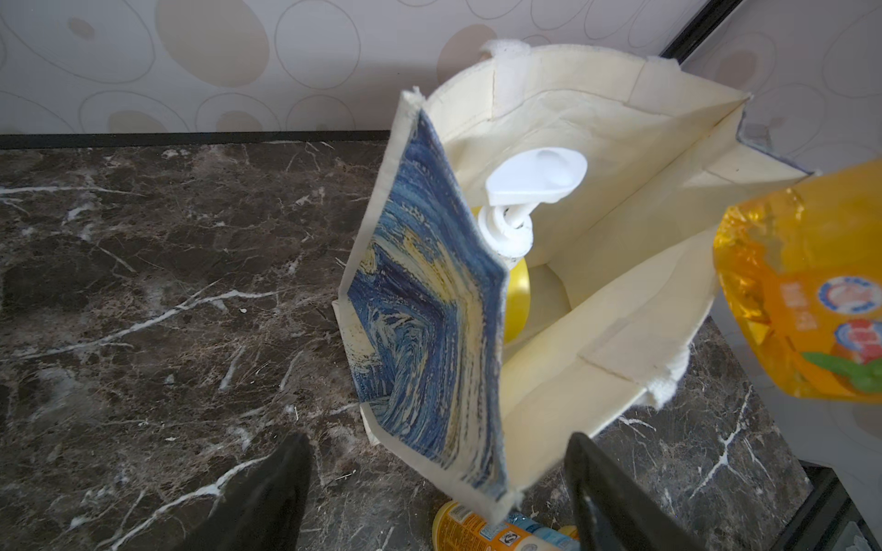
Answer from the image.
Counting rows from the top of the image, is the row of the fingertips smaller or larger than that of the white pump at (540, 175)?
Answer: Larger
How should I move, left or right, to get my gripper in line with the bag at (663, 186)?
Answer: Right
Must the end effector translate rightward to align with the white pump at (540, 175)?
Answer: Yes
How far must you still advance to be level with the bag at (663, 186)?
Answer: 23.6 centimeters
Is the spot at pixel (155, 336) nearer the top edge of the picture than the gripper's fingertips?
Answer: Yes
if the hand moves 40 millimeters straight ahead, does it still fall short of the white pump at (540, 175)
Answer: Yes
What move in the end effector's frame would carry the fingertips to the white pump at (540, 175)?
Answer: Right by 4.3 centimeters / up by 6.5 centimeters / forward by 7.1 centimeters
